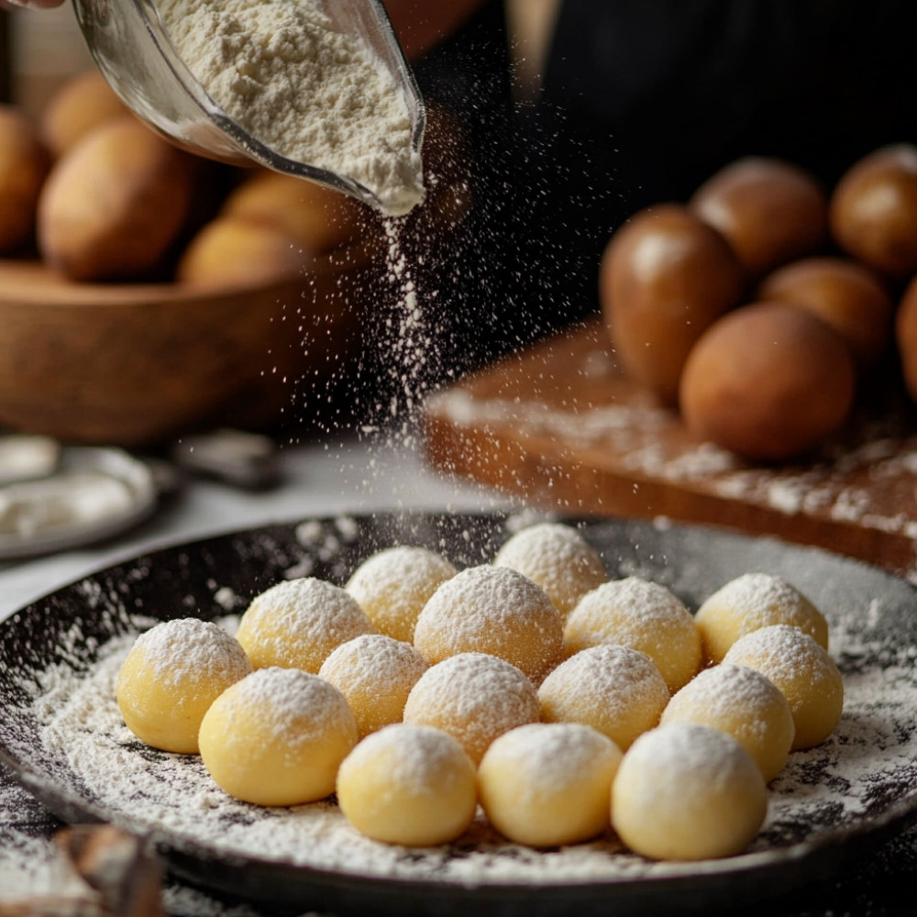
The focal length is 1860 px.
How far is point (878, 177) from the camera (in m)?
0.613
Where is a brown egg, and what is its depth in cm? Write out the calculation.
Location: (665, 292)
Edge pixels: (646, 385), (679, 205)
Size in the image = √((679 − 646)² + (385 − 205)²) = 183 px
Physical size ≈ 5.9 cm
Distance from the camera = focal length × physical size / size in the image = 1860 × 5.9 / 183 = 60.0 cm
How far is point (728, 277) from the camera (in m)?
0.595
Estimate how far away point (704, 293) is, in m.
0.590
